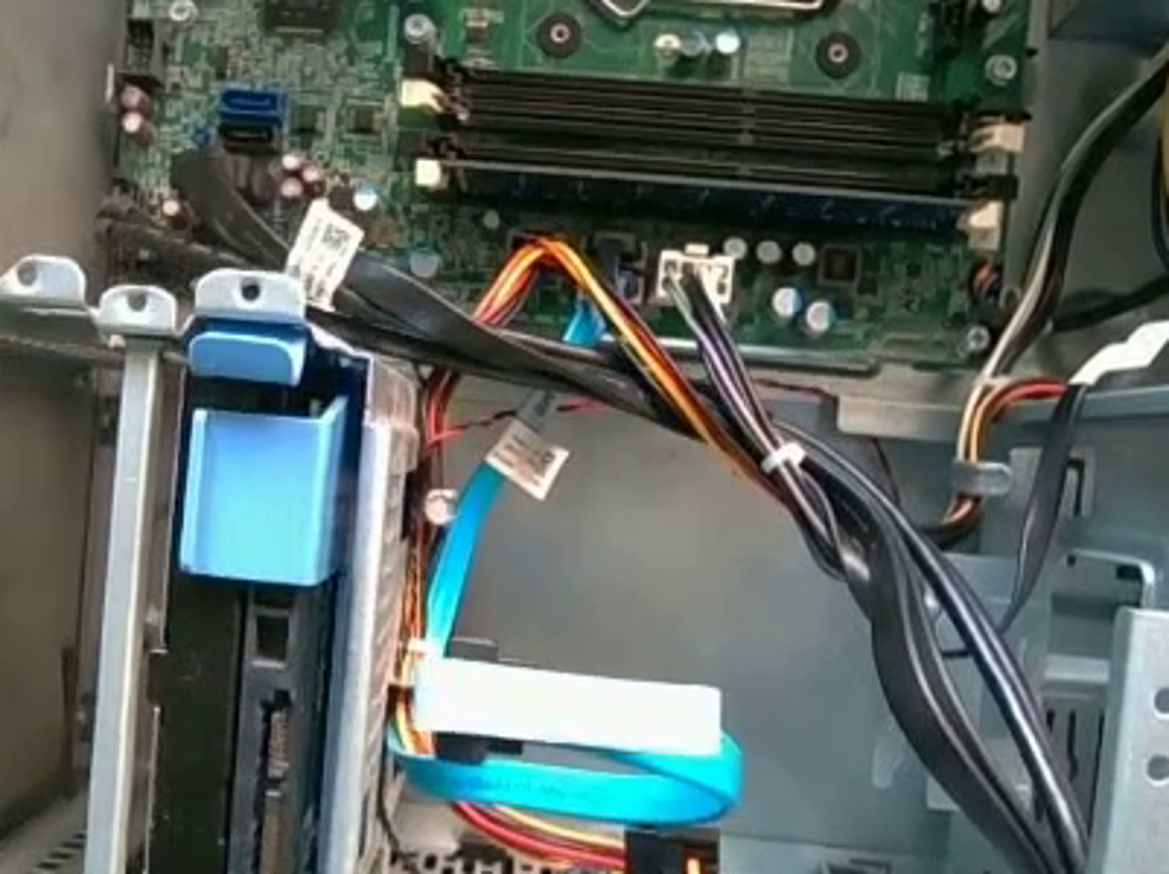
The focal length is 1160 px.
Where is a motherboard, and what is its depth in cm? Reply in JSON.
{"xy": [680, 24], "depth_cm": 31.1}
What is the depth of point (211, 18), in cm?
31.8
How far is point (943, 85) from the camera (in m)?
0.31
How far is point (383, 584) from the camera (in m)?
0.21
